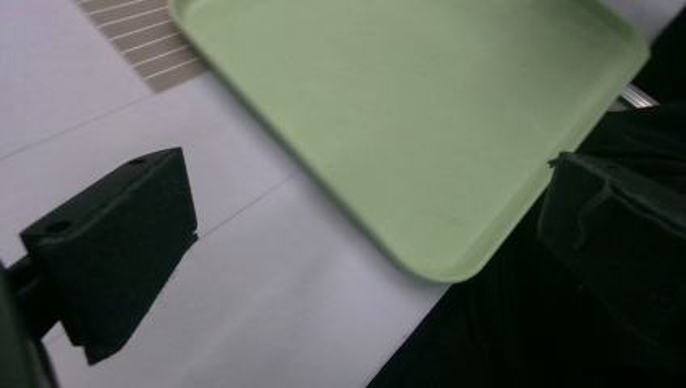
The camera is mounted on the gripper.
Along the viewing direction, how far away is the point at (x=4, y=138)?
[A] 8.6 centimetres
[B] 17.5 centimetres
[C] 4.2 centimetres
B
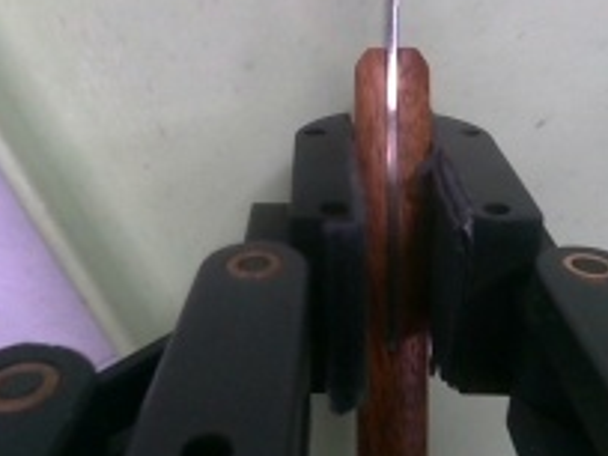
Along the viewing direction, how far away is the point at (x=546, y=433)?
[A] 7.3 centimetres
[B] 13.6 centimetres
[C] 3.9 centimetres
A
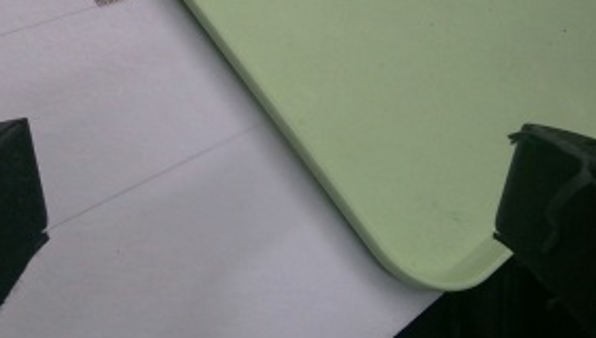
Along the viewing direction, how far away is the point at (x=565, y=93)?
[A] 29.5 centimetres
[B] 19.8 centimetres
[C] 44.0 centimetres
A
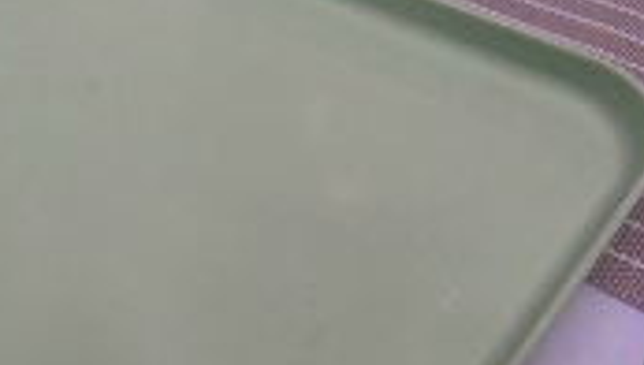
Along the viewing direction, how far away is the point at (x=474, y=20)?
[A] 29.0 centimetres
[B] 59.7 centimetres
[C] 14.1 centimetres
A
